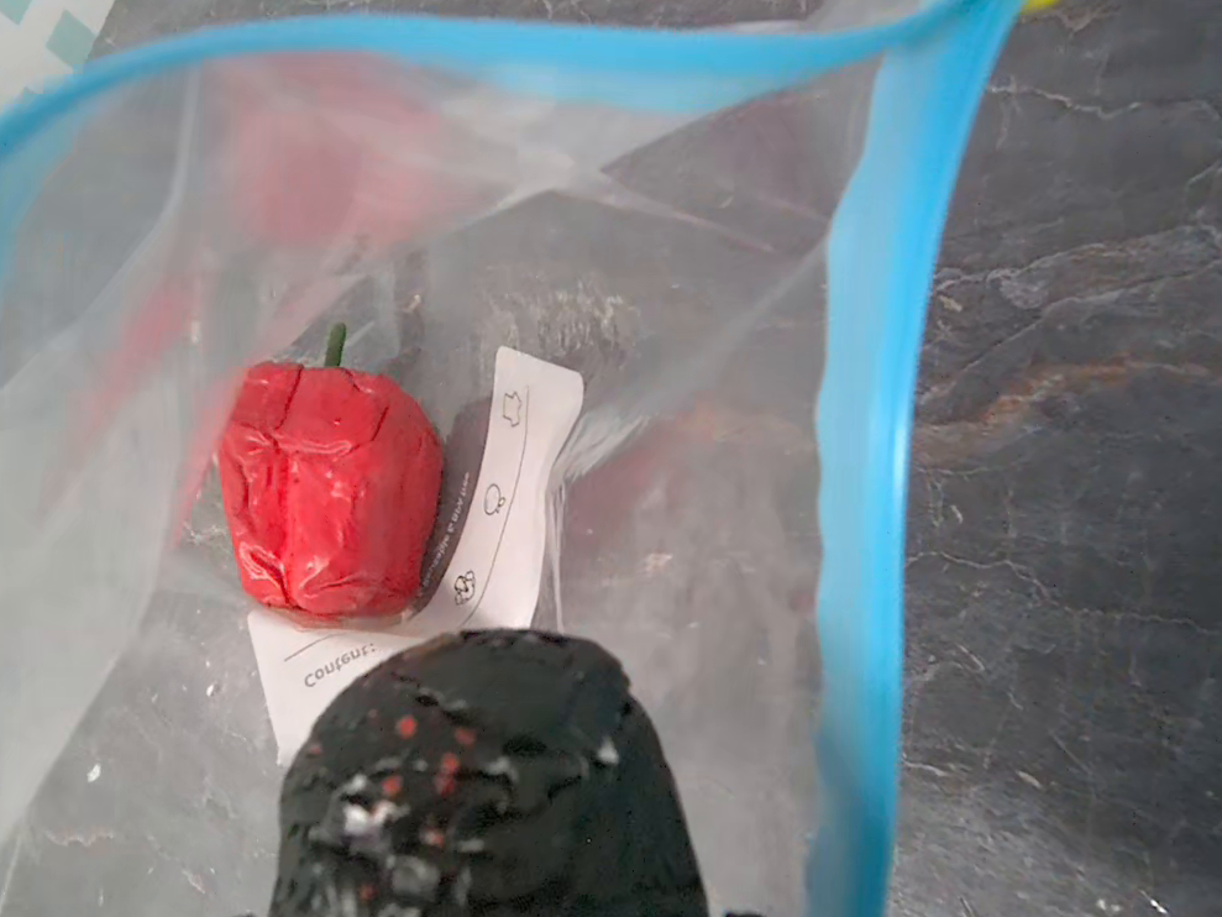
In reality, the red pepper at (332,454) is 6.6 cm wide.
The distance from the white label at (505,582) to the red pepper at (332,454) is 6.4 cm.
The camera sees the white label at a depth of 25.5 cm.
